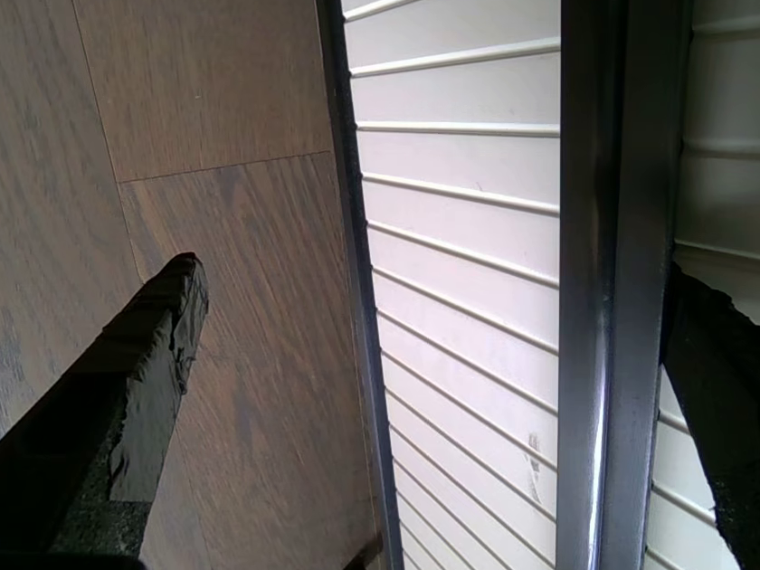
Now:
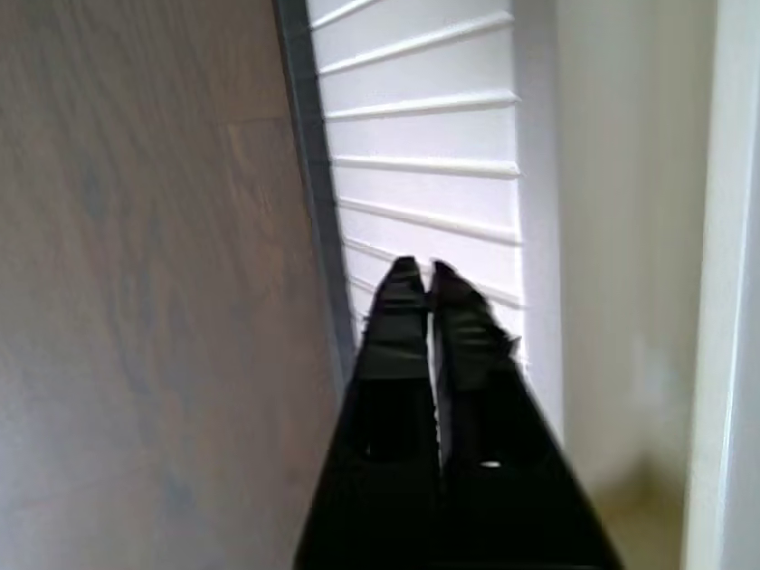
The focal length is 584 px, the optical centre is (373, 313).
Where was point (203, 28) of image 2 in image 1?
[84, 18]
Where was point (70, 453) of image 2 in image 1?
out of view
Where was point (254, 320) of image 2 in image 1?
[187, 471]
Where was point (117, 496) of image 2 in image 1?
out of view
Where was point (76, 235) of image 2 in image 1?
out of view
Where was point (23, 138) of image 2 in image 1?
out of view
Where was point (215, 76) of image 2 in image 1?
[110, 101]
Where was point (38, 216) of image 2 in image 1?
out of view
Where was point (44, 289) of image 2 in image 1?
out of view
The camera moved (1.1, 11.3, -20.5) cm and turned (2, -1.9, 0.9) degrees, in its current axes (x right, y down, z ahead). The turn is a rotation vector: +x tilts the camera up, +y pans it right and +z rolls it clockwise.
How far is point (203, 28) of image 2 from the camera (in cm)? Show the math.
Same point in image 1: (84, 18)
Lens distortion: small
Corrected for the turn = (84, 18) rotated by (-2, 1.9, -0.9) degrees = (108, 52)
Disparity in x = 108 − 203 = -95 px
Pixels from centre = 108 − 373 = -265 px
Depth = (focal length × move right − pixels from centre × move ahead) / disparity = (584 × 1.1 − (-265) × (-20.5)) / (-95) = (642.4 − 5432.5) / (-95) = -4790.1 / (-95) = 50.4 cm
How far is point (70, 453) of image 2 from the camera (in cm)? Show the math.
Same point in image 1: out of view, so can't triangulate
Depth ≈ 54.5 cm
